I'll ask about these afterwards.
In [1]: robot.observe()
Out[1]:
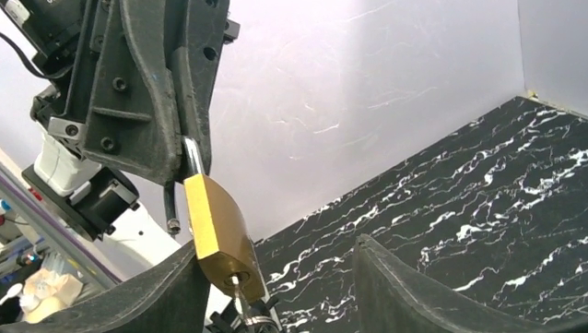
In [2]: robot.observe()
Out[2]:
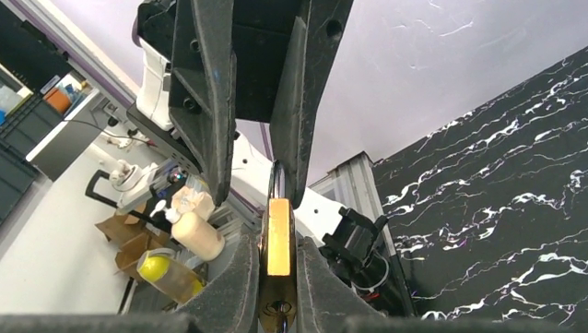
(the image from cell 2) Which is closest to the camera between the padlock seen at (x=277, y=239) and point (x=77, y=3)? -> the padlock seen at (x=277, y=239)
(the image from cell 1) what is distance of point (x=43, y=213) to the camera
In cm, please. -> approximately 69.6 centimetres
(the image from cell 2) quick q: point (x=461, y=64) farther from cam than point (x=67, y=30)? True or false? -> true
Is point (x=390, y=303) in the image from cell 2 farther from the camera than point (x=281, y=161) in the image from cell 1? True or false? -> false
